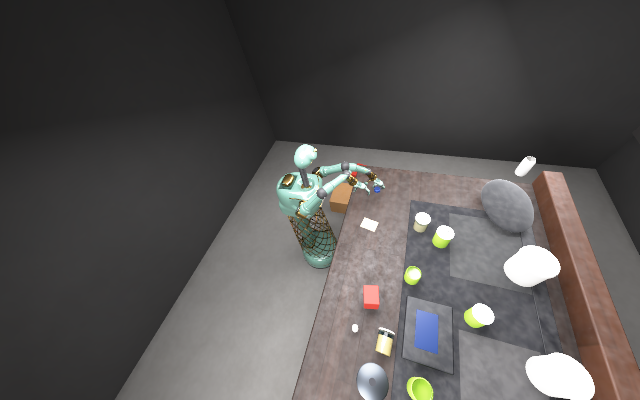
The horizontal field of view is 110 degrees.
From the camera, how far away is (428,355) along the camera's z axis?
1226 millimetres

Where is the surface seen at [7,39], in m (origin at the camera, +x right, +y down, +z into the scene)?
(-1.650, -0.847, 1.199)

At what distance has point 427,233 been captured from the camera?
5.477ft

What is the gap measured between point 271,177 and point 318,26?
1949 millimetres

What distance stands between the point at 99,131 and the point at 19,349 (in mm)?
1468

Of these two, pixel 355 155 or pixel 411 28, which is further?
pixel 355 155

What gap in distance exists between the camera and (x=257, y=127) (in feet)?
11.142

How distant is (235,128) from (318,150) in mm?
1284

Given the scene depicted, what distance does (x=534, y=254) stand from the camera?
1289mm

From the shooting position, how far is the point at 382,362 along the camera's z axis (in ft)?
4.161

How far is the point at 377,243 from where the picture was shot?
1.695 metres

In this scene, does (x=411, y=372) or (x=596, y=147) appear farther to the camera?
(x=596, y=147)

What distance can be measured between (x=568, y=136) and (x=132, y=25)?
4292 mm

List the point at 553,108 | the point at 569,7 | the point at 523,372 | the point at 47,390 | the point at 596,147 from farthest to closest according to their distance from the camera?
the point at 596,147 → the point at 553,108 → the point at 569,7 → the point at 47,390 → the point at 523,372

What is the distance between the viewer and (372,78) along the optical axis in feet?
8.705

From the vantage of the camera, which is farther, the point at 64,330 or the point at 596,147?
the point at 596,147

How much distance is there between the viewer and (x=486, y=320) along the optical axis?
1.185 m

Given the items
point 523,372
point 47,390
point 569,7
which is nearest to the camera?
point 523,372

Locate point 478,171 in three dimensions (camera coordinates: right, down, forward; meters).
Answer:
(2.050, -0.369, 2.938)

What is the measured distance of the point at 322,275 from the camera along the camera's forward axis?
7.940ft

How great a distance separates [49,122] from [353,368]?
2.325 m

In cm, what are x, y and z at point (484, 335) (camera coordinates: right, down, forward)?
(91.4, 75.3, 126.2)

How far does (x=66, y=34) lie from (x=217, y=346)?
8.512 feet
